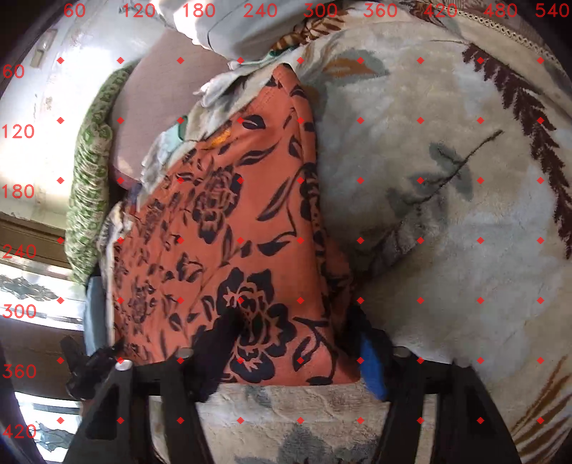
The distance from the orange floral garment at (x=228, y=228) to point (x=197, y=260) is 1.9 inches.
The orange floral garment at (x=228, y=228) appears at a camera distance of 5.9 inches.
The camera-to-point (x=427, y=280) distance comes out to 3.7 inches.
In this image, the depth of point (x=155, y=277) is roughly 9.0 inches.
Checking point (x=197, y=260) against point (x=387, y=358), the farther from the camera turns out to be point (x=197, y=260).
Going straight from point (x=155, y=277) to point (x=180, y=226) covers 3.0 inches.
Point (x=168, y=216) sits 9.5 inches from the camera.
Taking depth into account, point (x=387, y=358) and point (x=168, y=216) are 10.6 inches apart.
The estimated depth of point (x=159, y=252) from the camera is 9.2 inches.
